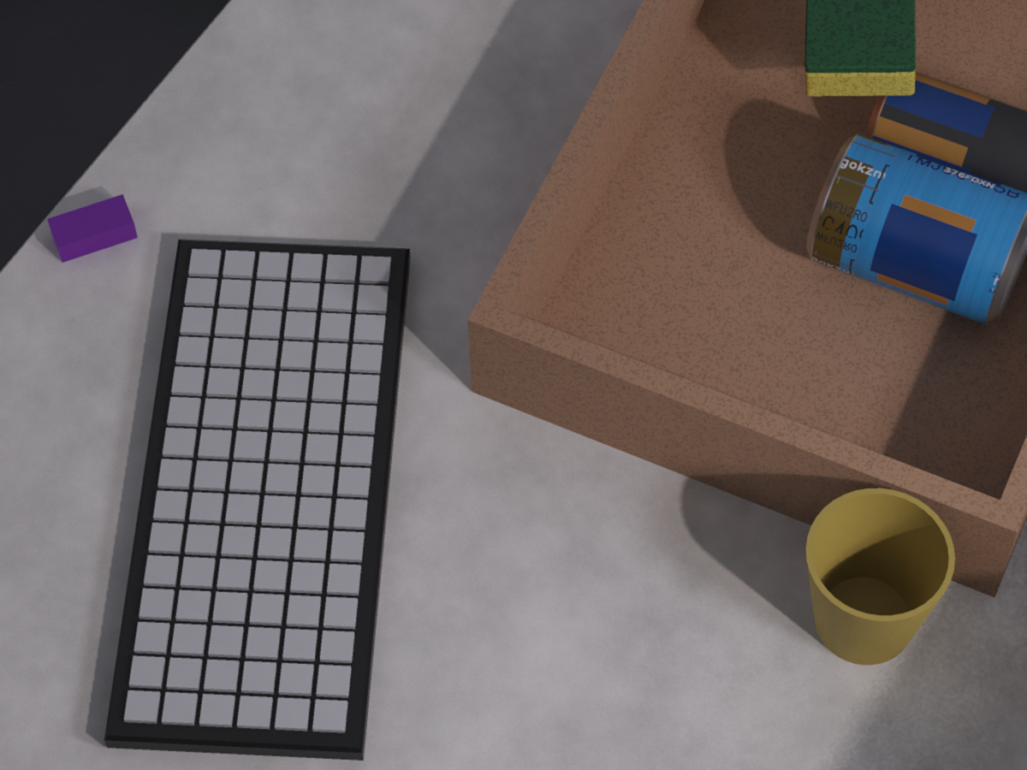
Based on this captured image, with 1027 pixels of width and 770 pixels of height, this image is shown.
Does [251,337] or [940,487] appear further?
[251,337]

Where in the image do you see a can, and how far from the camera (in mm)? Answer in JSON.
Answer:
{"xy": [920, 228], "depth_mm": 1366}

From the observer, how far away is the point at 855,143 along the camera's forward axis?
1390 millimetres

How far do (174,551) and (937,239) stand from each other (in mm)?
434

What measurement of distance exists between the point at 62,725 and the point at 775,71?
1.832 feet

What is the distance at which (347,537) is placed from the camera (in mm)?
1338

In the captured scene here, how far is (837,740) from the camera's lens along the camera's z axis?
1.30 metres

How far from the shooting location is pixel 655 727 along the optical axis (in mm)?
1301

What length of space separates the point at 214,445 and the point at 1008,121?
0.47 metres

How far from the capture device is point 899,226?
1.37m

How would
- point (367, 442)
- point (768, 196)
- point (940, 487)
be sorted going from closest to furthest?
point (940, 487)
point (367, 442)
point (768, 196)

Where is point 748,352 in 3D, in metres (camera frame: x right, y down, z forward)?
(0.129, -0.018, 1.408)

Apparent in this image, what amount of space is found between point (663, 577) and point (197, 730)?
254 millimetres

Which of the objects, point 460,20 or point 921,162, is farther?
point 460,20

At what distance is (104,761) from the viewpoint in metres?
1.30

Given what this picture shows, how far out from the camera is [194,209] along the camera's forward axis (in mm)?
1464

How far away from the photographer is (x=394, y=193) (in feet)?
4.82

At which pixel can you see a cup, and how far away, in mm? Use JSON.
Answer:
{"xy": [875, 572], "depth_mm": 1332}

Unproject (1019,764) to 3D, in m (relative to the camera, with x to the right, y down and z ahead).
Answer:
(0.254, 0.190, 1.288)
